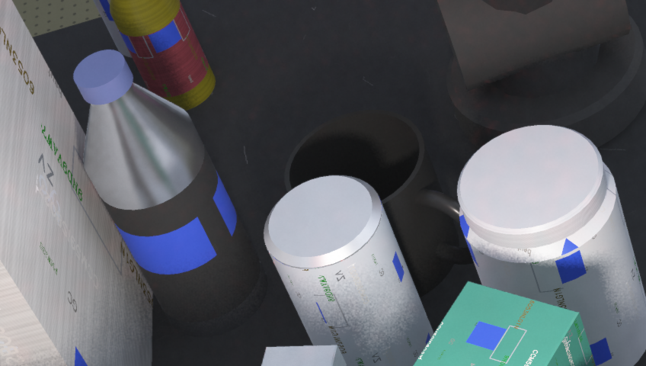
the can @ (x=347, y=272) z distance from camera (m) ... 0.962
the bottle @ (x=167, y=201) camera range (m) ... 1.030
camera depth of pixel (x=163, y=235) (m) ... 1.046
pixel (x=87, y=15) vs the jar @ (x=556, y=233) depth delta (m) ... 1.796
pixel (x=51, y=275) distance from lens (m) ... 0.966
